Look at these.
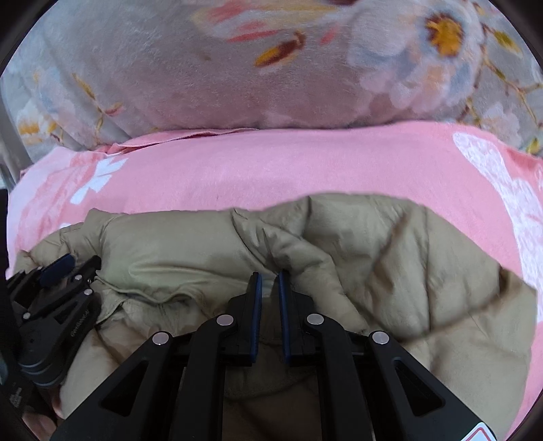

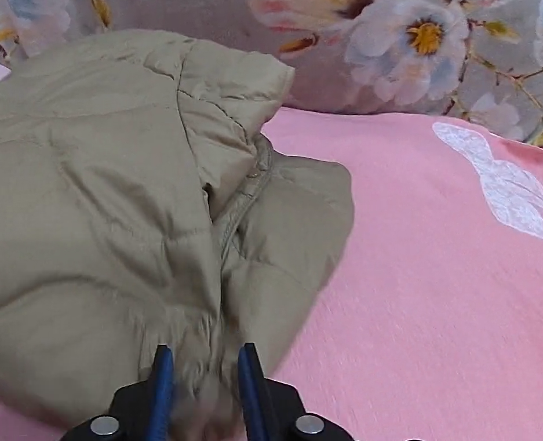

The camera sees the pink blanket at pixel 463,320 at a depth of 0.214 m.
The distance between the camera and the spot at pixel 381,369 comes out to 0.178 m.
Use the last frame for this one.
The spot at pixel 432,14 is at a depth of 0.431 m.
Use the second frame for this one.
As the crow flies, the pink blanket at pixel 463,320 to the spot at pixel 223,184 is 0.182 m.
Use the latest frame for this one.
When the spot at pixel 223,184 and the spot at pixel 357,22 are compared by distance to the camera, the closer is the spot at pixel 223,184.
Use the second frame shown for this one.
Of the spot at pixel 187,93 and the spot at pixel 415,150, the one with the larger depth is the spot at pixel 415,150.
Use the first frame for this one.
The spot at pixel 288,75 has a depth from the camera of 0.174 m.
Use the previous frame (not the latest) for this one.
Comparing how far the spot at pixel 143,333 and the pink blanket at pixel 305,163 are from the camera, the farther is the pink blanket at pixel 305,163.
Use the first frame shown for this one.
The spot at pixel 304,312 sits 0.083 m from the camera.
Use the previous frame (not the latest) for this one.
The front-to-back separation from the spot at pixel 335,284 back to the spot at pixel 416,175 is 0.052 m.
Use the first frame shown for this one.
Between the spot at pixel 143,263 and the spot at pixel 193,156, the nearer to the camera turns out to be the spot at pixel 143,263.
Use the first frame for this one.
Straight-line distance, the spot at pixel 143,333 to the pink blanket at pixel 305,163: 0.192 m.
